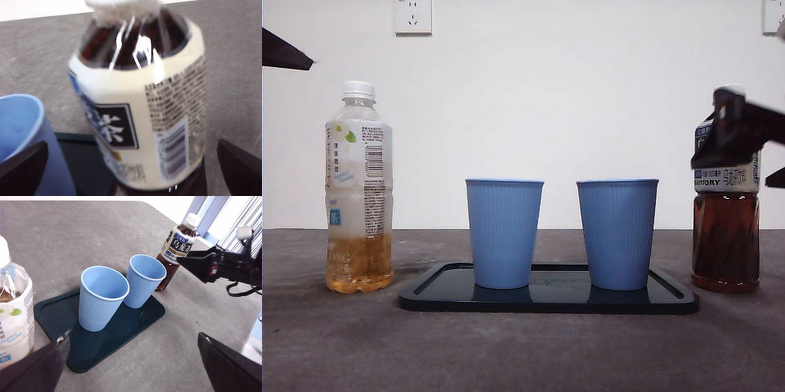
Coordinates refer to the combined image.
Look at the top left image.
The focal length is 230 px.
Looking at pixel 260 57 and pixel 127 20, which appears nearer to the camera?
pixel 127 20

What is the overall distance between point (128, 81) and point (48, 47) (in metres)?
0.49

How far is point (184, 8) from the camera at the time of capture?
536 mm

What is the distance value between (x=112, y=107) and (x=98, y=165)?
19.2cm

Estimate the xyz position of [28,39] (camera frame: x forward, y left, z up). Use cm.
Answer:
(57.4, 25.0, 14.4)

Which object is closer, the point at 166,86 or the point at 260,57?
the point at 166,86

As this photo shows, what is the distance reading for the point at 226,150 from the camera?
0.11 meters

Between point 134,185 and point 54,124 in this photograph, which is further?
point 54,124

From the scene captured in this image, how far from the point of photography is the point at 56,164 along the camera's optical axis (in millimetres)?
187

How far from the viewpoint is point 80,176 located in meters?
0.25

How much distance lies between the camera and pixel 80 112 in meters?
0.33

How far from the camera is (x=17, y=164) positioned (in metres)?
0.10

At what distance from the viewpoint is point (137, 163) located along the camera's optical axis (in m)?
0.10

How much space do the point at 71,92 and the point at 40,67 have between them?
0.12 metres

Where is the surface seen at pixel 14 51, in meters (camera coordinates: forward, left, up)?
(0.532, 0.263, 0.104)

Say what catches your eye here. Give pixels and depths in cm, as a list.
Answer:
- bottle (141, 97): 7.5 cm

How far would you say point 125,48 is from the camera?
0.08 meters

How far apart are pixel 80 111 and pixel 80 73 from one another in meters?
0.25
